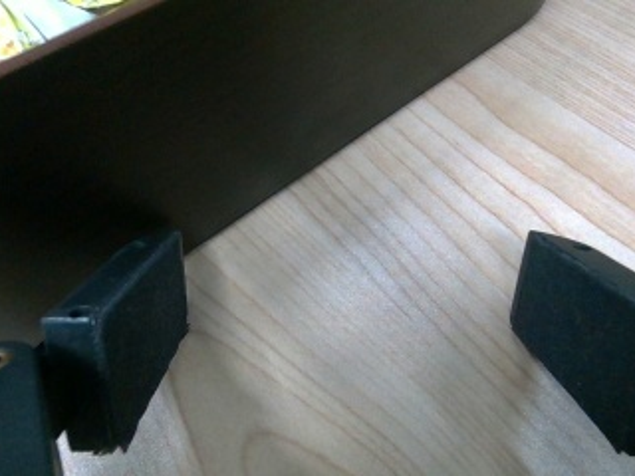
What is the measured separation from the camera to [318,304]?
104 mm

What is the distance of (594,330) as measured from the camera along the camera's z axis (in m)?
0.069

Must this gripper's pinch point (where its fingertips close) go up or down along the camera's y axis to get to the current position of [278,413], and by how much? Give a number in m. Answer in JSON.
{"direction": "down", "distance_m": 0.031}

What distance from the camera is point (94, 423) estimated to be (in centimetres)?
6.2

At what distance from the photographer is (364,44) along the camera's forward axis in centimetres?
9.8

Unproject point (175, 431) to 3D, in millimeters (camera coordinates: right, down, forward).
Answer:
(-30, 41, 90)

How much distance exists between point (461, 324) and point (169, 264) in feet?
0.220

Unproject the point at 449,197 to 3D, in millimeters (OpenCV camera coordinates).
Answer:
(36, -11, 119)

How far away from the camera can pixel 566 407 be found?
0.093m

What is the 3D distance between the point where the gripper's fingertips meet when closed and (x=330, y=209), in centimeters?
1.5

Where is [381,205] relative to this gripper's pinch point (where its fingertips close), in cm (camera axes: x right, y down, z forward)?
(1.1, -1.5, 0.5)

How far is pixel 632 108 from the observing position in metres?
0.135

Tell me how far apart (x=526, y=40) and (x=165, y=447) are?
164 millimetres

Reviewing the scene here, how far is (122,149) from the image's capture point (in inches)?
2.86

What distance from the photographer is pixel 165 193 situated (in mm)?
87

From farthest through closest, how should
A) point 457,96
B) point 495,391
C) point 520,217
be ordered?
point 457,96 > point 520,217 > point 495,391

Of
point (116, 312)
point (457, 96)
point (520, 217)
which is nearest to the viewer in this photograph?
point (116, 312)

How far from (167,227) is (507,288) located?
0.082 metres

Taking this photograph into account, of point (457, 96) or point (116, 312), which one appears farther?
point (457, 96)

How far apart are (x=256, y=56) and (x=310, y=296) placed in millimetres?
55

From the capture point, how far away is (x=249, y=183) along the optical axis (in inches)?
4.13

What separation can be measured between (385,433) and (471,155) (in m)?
0.080

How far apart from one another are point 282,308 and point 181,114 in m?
0.050

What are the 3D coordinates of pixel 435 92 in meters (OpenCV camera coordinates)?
(0.037, -0.046, 0.137)

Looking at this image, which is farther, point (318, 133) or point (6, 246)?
point (318, 133)

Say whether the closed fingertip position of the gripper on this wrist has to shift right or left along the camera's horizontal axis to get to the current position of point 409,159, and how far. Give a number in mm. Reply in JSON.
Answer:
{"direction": "right", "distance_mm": 20}
